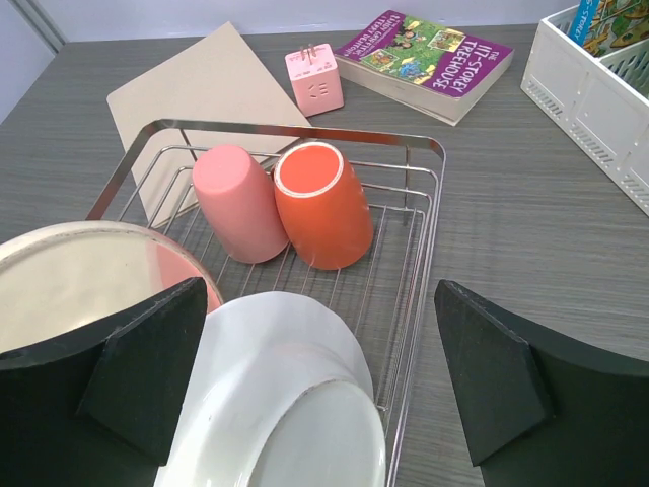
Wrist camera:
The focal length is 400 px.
1. Camera distance of the spot at <344, 108>, in meters? Just the number.
0.526
2. Camera-to-spot at <228, 32> range, in meters? Just the number.
0.630
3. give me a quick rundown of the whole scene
A wire rack on a grey wood-grain table holds a pink cup, an orange cup and some white and cream dishware. Behind it are a beige square sheet, a small pink cube with metal prongs and a purple-covered book, with a white plastic basket at the top right. Two dark gripper fingers come in from the lower left and right.
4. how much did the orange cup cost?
I can't tell the cup's price from the photo.
5. What's the extra depth of the spot at <385, 39> beyond the white plate at <294, 406>, in meters? Just the number.
0.353
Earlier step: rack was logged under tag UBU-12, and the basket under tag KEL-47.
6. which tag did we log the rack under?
The rack was logged under tag UBU-12.
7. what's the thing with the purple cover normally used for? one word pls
Reading
